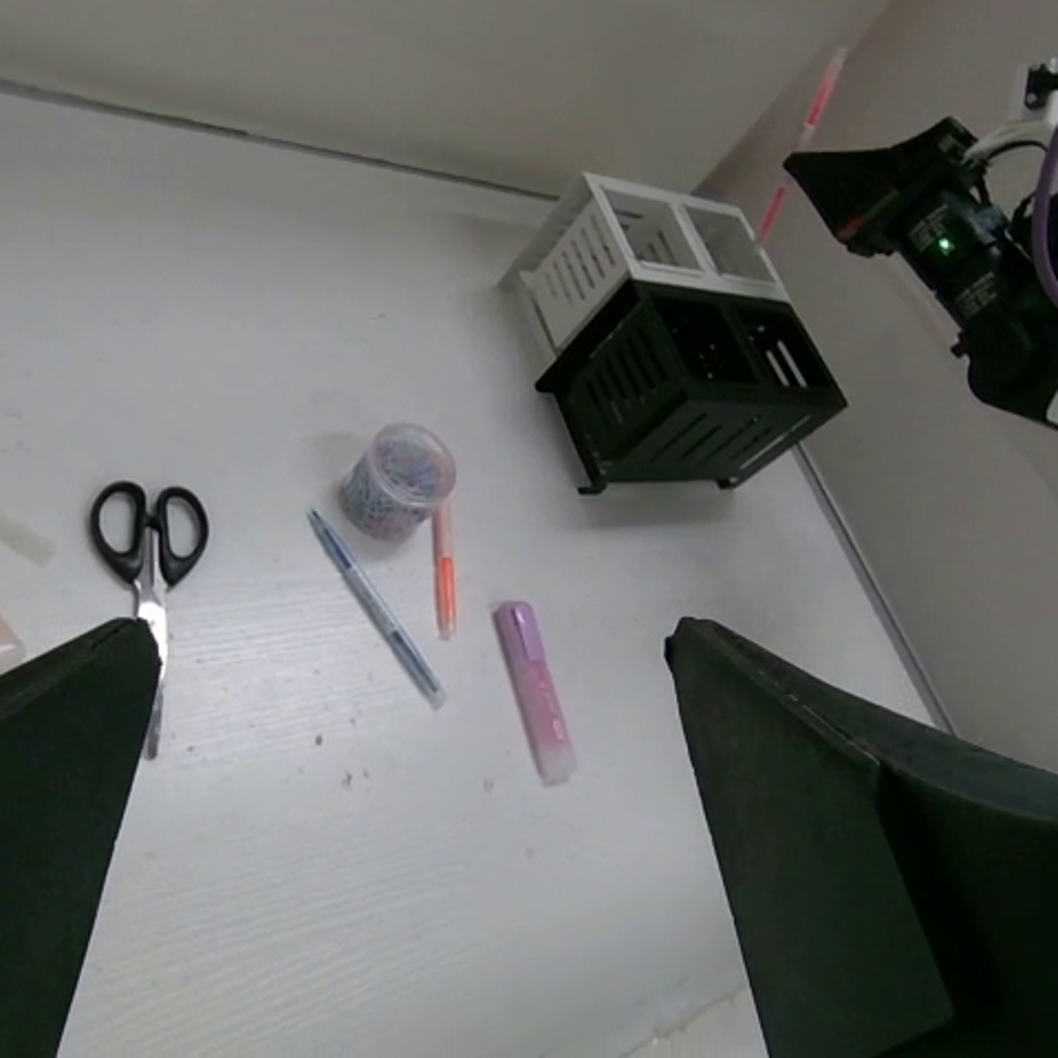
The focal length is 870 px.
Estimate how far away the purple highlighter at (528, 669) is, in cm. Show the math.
Physical size ≈ 11.8 cm
Edges: (510, 603), (561, 781)
Size in the image = √((561 − 510)² + (781 − 603)²) = 185 px
Depth = focal length × physical size ÷ size in the image = 870 × 11.8 ÷ 185 = 55.5 cm
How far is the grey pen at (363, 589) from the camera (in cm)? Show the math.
Physical size ≈ 14.6 cm
Edges: (310, 511), (442, 704)
Size in the image = √((442 − 310)² + (704 − 511)²) = 234 px
Depth = focal length × physical size ÷ size in the image = 870 × 14.6 ÷ 234 = 54.3 cm
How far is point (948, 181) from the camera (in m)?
0.58
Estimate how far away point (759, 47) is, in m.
0.80
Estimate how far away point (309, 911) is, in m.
0.43
